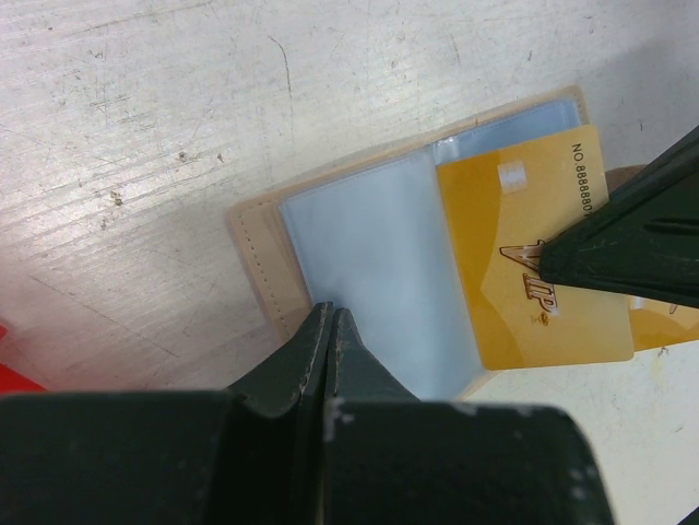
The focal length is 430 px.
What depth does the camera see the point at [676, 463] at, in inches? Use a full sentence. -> The point at [676, 463] lies at roughly 9.3 inches from the camera.
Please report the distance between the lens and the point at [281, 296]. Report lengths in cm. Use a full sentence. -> The depth of the point at [281, 296] is 15.1 centimeters.
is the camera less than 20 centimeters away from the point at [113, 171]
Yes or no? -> yes
